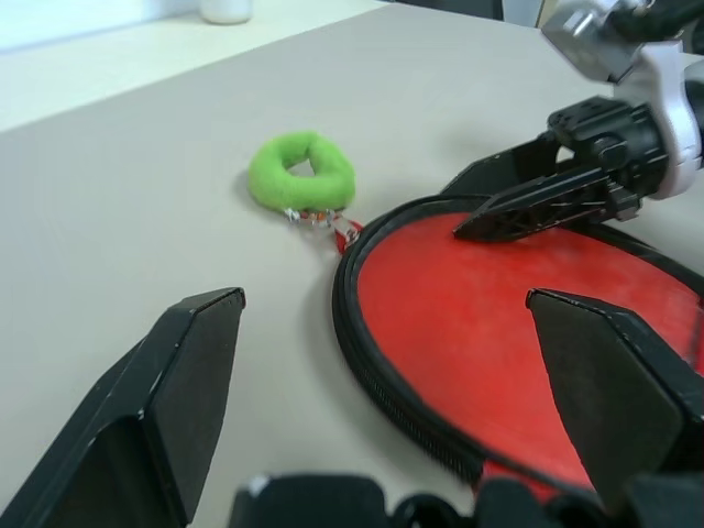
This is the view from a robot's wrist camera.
Measure how far the spot at column 341, row 183 and the spot at column 354, row 436 are from each other.
Options: 0.16 m | 0.28 m
0.16 m

What's the distance from my viewpoint to the spot at column 341, row 183?
Options: 0.80 m | 0.47 m | 0.27 m | 1.37 m
0.27 m

Tell which is farther away: the spot at column 671, row 182 or the spot at column 399, row 476.
Options: the spot at column 671, row 182 | the spot at column 399, row 476
the spot at column 671, row 182

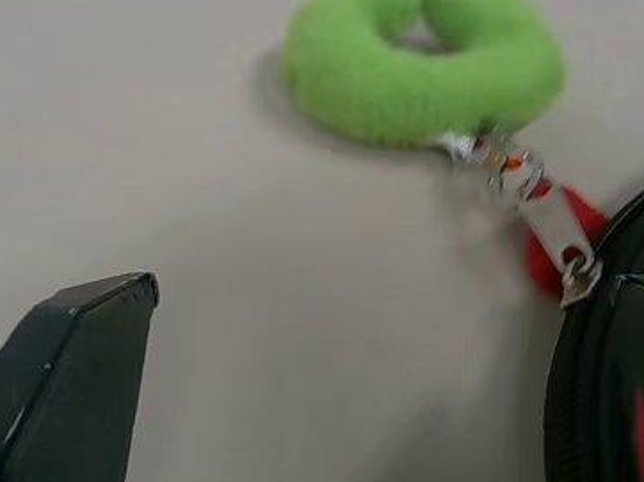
Measure how far the spot at column 324, row 79 and the spot at column 394, row 257 are from each other.
Options: 0.05 m | 0.01 m | 0.03 m | 0.10 m
0.05 m

What's the distance from my viewpoint to the spot at column 394, row 257?
Options: 0.08 m | 0.35 m | 0.16 m
0.16 m

Tell which is farther away: the spot at column 433, row 424 or the spot at column 596, row 210.
Options: the spot at column 433, row 424 | the spot at column 596, row 210
the spot at column 596, row 210

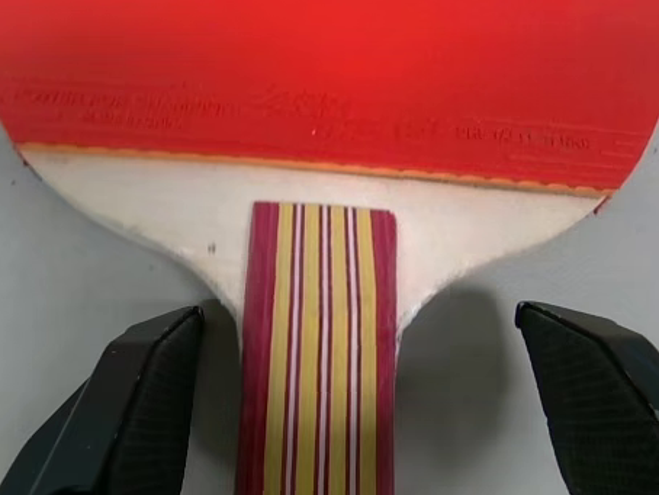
Measure how far the spot at column 257, row 376 and the spot at column 402, row 224 are from each other.
Options: 0.02 m | 0.04 m
0.04 m

What's the distance from my viewpoint to the spot at column 402, row 224?
Options: 0.10 m | 0.02 m | 0.01 m | 0.05 m
0.10 m

Tell which is farther away: the spot at column 373, row 322 or the spot at column 317, row 29.
Options: the spot at column 317, row 29 | the spot at column 373, row 322
the spot at column 317, row 29

